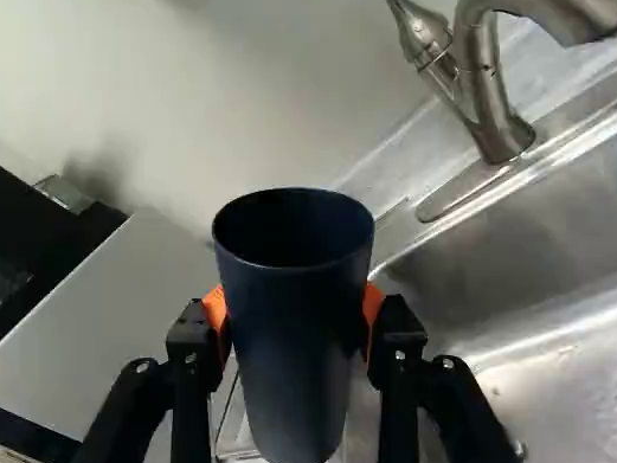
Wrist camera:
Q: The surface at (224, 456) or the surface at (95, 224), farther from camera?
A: the surface at (95, 224)
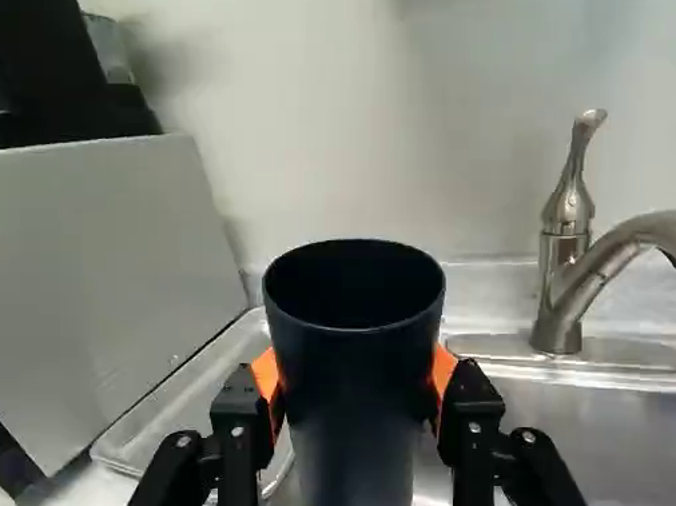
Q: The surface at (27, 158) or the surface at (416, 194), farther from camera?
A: the surface at (416, 194)
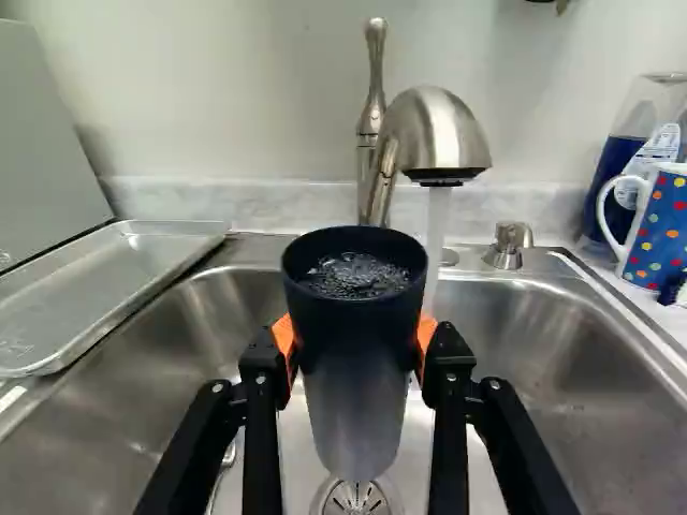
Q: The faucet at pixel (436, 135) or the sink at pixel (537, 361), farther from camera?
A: the sink
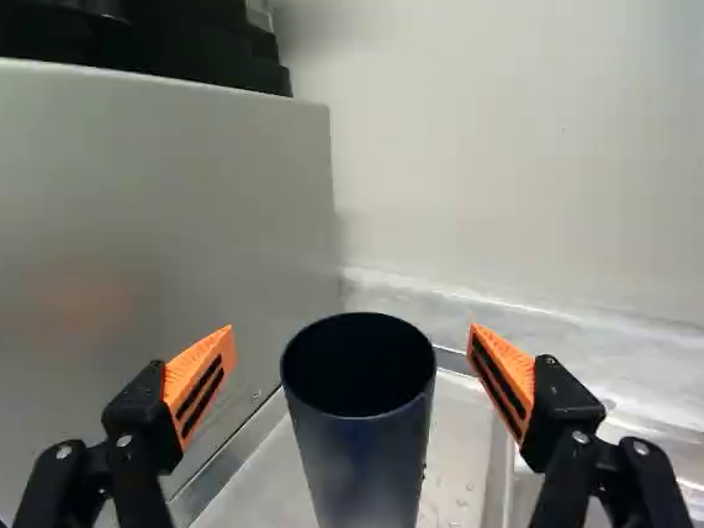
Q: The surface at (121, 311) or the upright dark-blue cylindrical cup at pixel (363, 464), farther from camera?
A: the surface at (121, 311)
